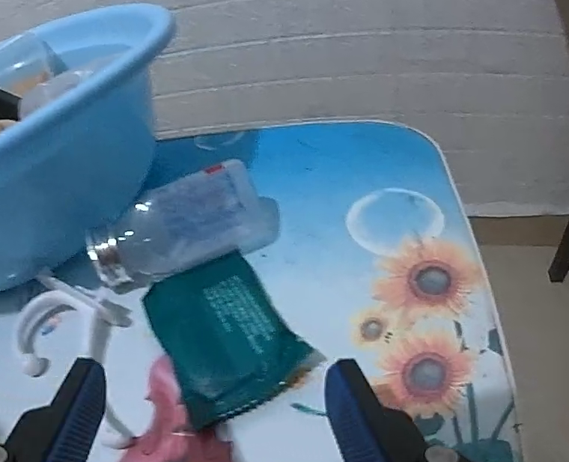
Between the spot at x=242, y=419 and the spot at x=547, y=161, the one lying at greater depth is the spot at x=547, y=161.
The straight-line distance between the spot at x=242, y=419 and the spot at x=37, y=312 is 5in.
The straight-line distance between the spot at x=121, y=35 and the spot at x=507, y=50 is 24in.
From the camera's viewpoint, the farther of the spot at x=27, y=434 and the spot at x=121, y=35 is the spot at x=121, y=35.
